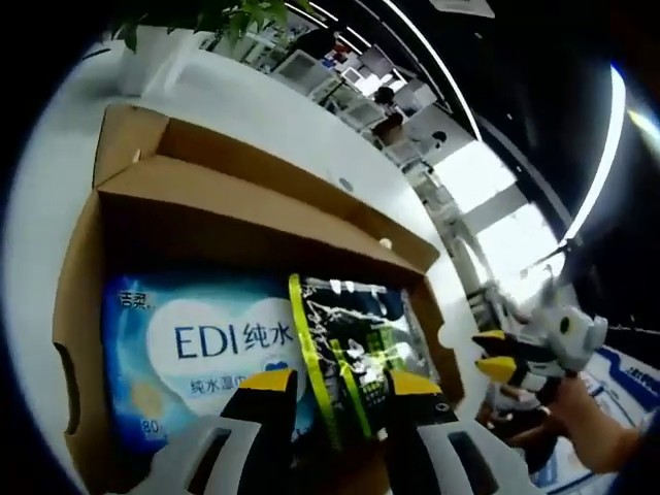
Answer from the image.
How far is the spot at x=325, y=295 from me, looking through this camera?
15.5 cm
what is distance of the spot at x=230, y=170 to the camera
19.9 cm
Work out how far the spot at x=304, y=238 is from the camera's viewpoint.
12.6 cm
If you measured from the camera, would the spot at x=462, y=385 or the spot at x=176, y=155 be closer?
the spot at x=176, y=155
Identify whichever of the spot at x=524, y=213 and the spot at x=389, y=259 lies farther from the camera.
the spot at x=524, y=213
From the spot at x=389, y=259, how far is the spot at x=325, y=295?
7.6 cm
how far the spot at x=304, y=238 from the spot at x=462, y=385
22.0 cm
